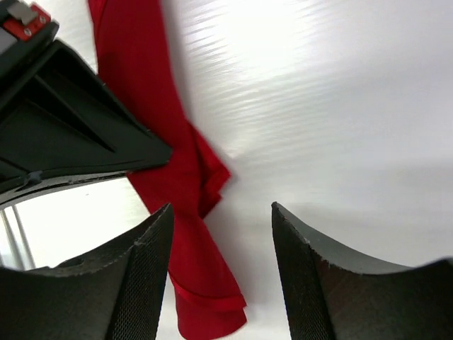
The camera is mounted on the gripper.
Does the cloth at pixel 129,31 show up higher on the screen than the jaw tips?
yes
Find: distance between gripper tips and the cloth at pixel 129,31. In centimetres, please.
12.6 cm
